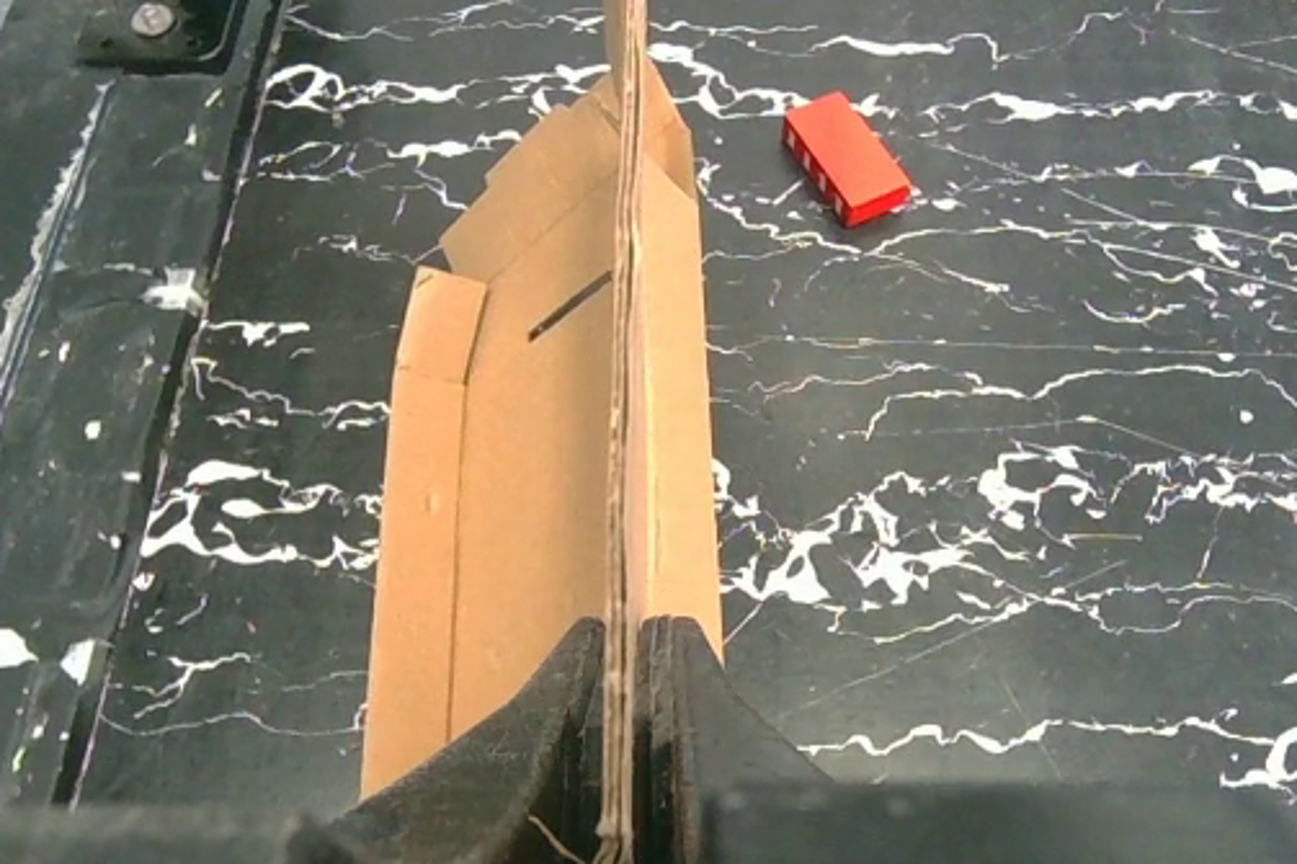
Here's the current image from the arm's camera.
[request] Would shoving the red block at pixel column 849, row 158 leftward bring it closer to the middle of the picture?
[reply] yes
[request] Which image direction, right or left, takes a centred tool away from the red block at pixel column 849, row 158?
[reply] left
